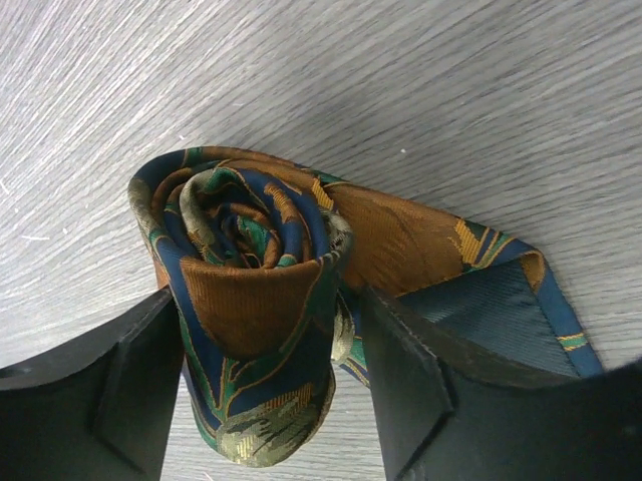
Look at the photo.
[INFO] the spot at pixel column 414, row 137-the spot at pixel column 358, row 445 closer to camera: the spot at pixel column 414, row 137
[INFO] the spot at pixel column 547, row 286-the table @ column 56, row 120 closer to camera: the spot at pixel column 547, row 286
[INFO] the spot at pixel column 441, row 213-the spot at pixel column 565, row 30 closer to camera: the spot at pixel column 565, row 30
[INFO] the spot at pixel column 96, row 70-the spot at pixel column 403, row 158 closer to camera: the spot at pixel column 403, row 158
